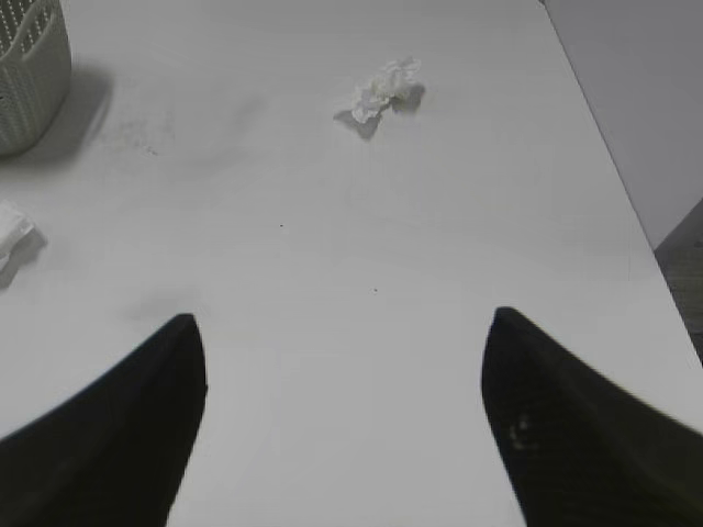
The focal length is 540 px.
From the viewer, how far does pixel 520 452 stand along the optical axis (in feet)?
0.339

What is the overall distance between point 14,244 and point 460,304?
0.327m

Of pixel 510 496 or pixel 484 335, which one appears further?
pixel 484 335

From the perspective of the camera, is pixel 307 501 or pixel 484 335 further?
pixel 484 335

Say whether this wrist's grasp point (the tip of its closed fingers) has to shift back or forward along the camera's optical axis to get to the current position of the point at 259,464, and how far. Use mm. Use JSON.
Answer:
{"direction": "forward", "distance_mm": 198}

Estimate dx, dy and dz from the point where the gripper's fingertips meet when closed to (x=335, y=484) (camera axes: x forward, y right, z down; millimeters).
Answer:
(193, -9, 114)

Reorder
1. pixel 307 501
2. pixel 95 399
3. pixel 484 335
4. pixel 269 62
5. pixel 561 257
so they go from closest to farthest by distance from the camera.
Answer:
pixel 95 399 → pixel 307 501 → pixel 484 335 → pixel 561 257 → pixel 269 62

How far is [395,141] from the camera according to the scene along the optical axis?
1.606ft

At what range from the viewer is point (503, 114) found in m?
0.517

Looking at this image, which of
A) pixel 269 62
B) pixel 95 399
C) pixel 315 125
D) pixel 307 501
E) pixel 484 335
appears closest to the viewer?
pixel 95 399

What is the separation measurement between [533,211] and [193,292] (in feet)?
0.905

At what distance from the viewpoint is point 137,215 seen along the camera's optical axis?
0.427m

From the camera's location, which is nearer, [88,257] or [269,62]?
[88,257]

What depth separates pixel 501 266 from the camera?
411mm

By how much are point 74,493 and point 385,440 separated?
0.284m

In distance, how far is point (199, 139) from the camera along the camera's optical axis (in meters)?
0.481

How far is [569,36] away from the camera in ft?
1.892

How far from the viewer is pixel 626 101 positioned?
0.470 meters

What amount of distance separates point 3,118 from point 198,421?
405 mm

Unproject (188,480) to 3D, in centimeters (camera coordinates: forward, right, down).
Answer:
(31.2, -9.5, 13.6)

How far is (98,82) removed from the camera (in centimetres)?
52.2

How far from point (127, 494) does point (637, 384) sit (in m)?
0.358

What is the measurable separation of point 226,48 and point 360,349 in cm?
36.4

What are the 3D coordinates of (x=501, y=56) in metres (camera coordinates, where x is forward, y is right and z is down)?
(0.573, 0.156, -0.198)

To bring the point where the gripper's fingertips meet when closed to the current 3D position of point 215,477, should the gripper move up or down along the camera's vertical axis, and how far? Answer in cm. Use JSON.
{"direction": "down", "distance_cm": 11.0}

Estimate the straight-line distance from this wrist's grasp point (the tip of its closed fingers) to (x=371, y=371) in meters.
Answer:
0.243

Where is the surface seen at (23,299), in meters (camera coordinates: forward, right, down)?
(0.378, -0.230, 0.039)
